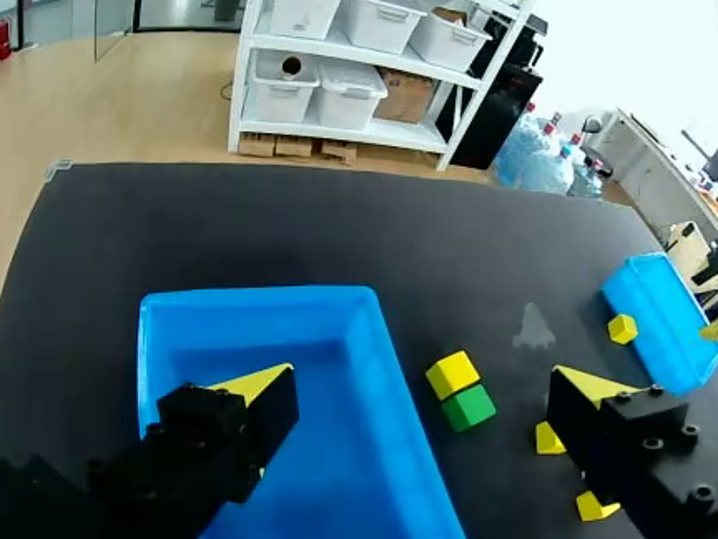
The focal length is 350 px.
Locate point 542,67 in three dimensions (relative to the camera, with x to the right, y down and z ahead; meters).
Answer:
(1.203, -1.380, 1.846)

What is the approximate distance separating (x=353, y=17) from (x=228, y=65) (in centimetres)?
125.6

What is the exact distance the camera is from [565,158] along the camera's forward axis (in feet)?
4.943

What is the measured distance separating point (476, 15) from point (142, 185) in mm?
1933

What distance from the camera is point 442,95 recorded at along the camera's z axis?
5.942 feet

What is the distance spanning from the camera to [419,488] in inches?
7.85

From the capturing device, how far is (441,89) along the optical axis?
1.798 meters

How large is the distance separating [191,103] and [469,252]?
1.865 meters

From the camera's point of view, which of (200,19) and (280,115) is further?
(200,19)

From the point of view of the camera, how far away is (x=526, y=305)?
389 millimetres

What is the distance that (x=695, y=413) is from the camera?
1.085 ft

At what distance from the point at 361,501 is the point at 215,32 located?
3.228 metres

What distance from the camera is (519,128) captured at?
172.4 cm

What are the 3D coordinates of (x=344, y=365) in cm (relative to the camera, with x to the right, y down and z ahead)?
(-1.4, 8.1, 29.0)

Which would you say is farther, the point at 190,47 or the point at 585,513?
the point at 190,47

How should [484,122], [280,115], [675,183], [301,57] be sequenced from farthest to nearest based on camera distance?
1. [675,183]
2. [484,122]
3. [280,115]
4. [301,57]

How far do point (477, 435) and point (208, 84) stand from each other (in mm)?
2233

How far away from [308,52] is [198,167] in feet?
3.589

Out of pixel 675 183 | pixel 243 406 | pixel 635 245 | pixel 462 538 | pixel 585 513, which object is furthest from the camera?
pixel 675 183

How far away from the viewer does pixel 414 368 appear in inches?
12.09

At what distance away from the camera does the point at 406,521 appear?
0.213 m

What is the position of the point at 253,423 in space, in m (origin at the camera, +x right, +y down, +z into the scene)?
(-0.031, 0.043, 0.089)

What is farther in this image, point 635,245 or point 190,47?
point 190,47
